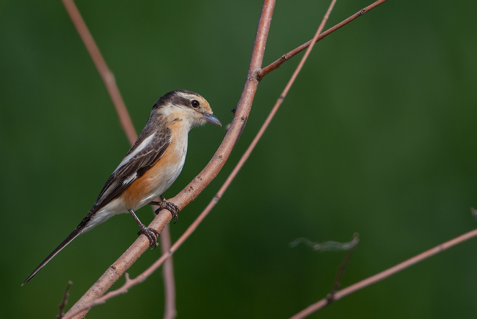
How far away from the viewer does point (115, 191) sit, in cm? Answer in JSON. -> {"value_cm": 39.1}
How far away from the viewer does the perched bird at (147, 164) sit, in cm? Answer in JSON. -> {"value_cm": 39.1}
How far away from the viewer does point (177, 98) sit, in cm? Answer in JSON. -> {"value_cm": 41.3}
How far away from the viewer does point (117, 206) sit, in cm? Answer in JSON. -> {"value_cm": 39.5}
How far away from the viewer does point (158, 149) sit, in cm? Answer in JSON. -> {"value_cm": 39.1}
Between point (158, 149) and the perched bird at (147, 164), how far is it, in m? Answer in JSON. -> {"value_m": 0.011}
